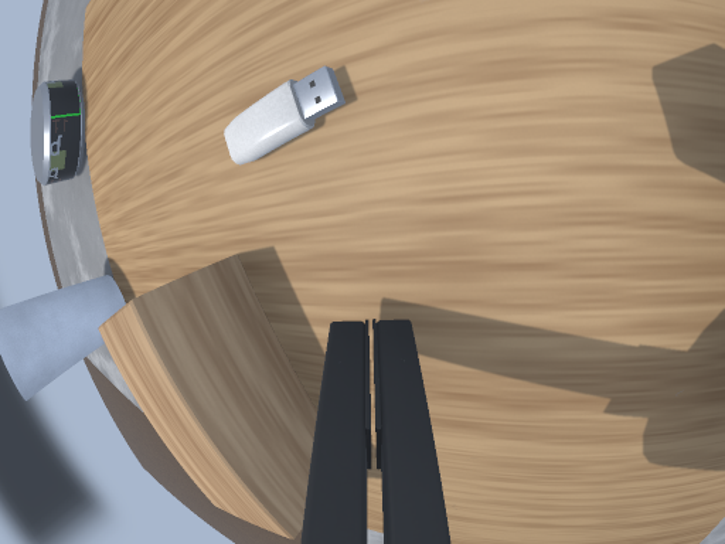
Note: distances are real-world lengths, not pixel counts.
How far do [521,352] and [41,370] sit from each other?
26.0cm

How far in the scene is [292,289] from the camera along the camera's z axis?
0.383 ft

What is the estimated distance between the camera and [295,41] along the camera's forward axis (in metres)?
0.084

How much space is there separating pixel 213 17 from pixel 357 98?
7.8cm

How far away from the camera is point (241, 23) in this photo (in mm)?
89

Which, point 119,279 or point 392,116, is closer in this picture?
point 392,116

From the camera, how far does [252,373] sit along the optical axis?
0.113 m

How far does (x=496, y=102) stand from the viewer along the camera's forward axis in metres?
0.069

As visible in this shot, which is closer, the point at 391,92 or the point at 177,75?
the point at 391,92

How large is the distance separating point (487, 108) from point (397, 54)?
0.029 metres

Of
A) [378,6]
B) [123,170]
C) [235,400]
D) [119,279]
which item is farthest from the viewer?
[119,279]

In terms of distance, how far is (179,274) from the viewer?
14.9cm

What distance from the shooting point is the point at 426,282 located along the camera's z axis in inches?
3.68

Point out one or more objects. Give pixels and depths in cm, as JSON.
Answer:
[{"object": "can", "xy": [57, 131], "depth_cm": 14.1}, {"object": "cup", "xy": [55, 330], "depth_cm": 14.4}, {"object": "block", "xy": [220, 393], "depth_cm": 9.9}, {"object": "USB stick", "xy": [282, 115], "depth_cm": 8.6}]

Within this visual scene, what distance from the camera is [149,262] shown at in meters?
0.161

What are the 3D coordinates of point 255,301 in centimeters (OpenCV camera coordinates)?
(-4.2, 1.1, 12.4)

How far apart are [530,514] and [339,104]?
0.178m

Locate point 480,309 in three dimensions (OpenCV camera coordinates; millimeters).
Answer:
(34, 11, 89)
